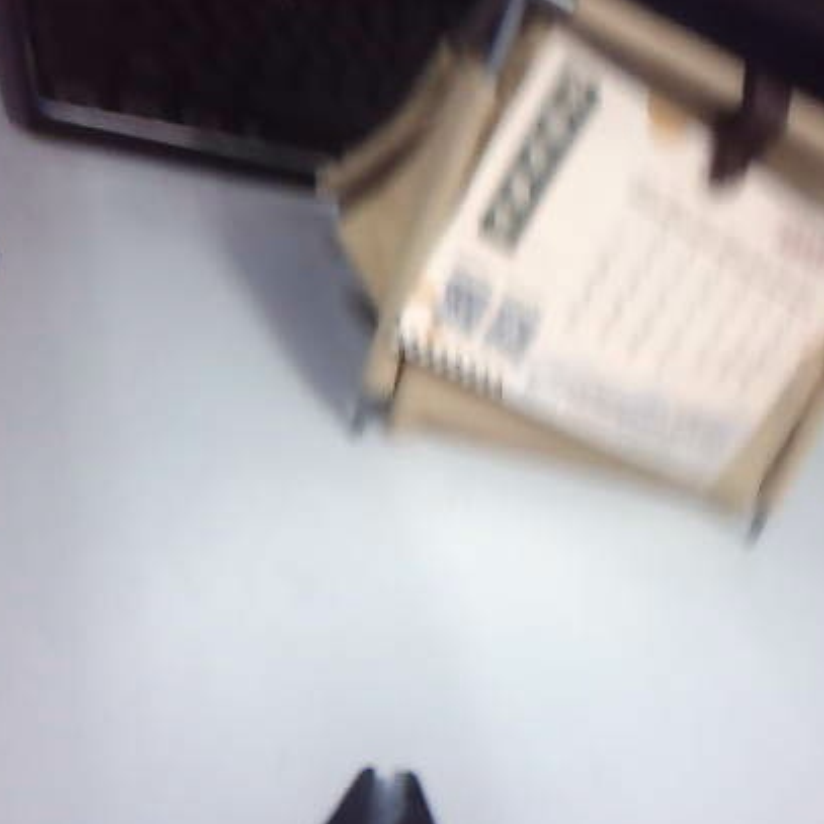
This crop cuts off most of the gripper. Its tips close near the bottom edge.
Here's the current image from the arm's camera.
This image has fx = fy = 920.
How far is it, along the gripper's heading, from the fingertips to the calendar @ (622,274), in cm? 24.3 cm
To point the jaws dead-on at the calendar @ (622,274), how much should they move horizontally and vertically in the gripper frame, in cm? 5.8 cm to the right; 3.3 cm down
